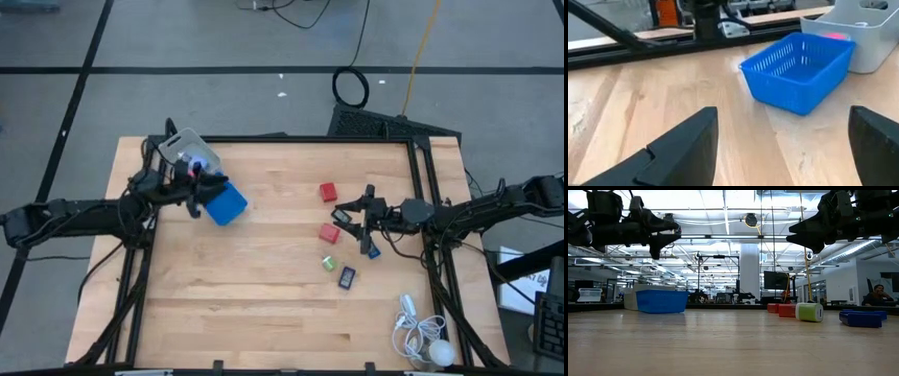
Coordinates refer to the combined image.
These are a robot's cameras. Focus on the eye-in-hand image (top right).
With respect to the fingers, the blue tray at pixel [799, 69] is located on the right.
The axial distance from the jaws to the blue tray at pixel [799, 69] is 41.2 cm.
